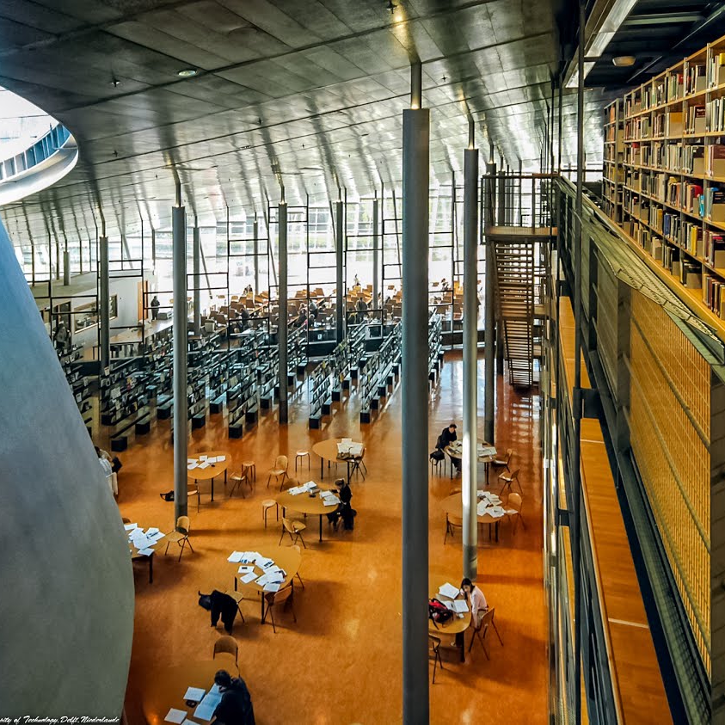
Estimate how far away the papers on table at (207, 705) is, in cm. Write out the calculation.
Endpoints: (217, 685), (200, 719)
Physical size ~ 24.7 cm
Apparent size = sqrt((217 - 200)**2 + (719 - 685)**2) = 38 px
Focal length ~ 740 px
Distance = focal length * physical size / apparent size = 740 * 24.7 / 38 = 481.0 cm
